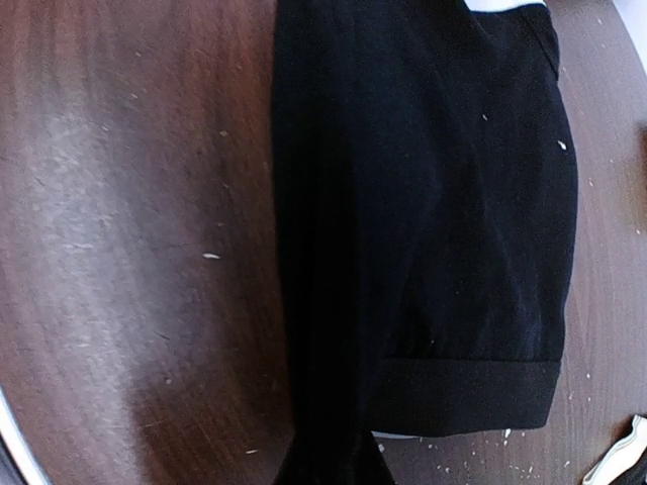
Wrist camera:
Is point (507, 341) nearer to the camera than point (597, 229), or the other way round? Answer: point (507, 341)
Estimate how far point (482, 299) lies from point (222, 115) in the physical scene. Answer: 11.7 cm
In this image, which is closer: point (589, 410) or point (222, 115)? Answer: point (222, 115)
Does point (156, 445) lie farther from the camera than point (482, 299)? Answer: nope
